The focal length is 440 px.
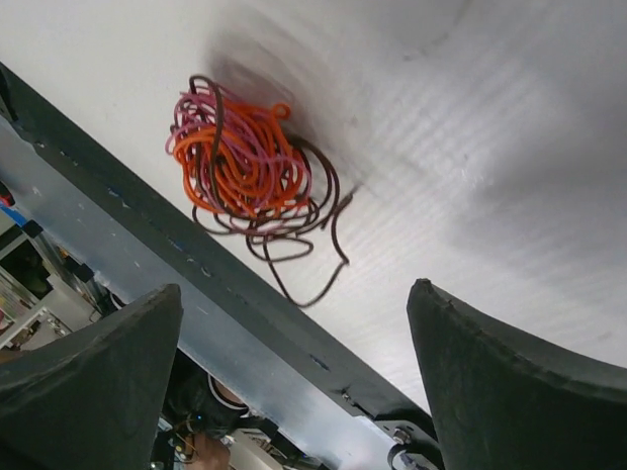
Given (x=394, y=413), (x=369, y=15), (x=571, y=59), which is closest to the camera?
(x=571, y=59)

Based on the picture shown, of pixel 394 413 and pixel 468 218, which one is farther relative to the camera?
pixel 394 413

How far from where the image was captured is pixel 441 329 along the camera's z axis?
11.6 centimetres

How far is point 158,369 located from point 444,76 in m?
0.11

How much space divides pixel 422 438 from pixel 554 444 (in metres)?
0.29

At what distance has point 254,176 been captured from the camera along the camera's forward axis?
0.15 metres

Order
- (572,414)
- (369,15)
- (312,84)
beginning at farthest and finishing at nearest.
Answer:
(312,84)
(369,15)
(572,414)

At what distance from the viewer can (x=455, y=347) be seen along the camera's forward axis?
0.11 meters

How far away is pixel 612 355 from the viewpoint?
15.9 centimetres

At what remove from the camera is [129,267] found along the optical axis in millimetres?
546

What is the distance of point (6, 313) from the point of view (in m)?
2.35

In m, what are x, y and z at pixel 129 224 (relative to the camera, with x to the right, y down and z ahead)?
(-0.173, -0.009, 0.404)

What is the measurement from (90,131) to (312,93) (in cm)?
21.6

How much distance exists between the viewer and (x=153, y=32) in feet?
0.59

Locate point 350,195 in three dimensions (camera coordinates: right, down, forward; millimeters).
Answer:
(15, -16, 183)

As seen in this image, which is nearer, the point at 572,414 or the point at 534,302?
the point at 572,414

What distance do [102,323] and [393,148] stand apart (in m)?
0.10

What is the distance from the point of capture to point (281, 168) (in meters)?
0.16

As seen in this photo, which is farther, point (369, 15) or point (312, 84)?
point (312, 84)

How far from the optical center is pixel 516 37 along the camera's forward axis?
0.10 m

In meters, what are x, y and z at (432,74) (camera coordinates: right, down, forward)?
(0.033, -0.045, 0.123)
